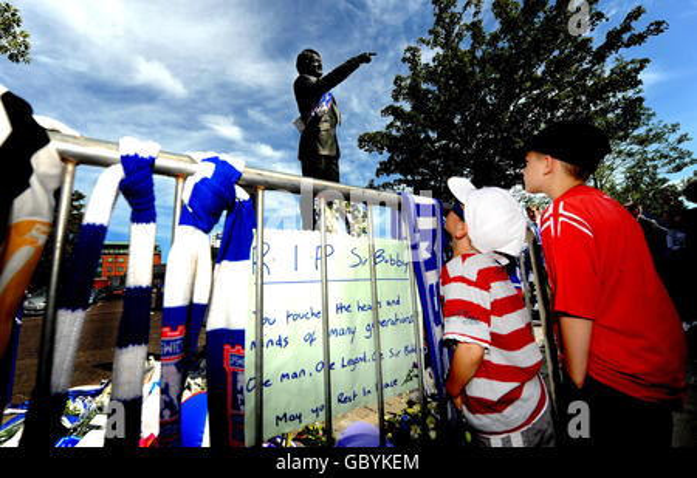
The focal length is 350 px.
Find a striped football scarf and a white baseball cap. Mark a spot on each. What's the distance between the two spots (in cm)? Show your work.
Striped football scarf: at (133, 296), depth ≈ 78.8 cm
White baseball cap: at (490, 217), depth ≈ 100.9 cm
Offset in the image plane ≈ 92.1 cm
Depth offset = 100.9 - 78.8 = 22.1 cm
Straight-line distance = √(offset in the image plane² + depth offset²) = √(92.1² + 22.1²) = 94.7 cm
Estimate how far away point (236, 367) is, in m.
0.893
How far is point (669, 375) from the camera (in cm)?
99.5
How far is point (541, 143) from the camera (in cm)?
123.9
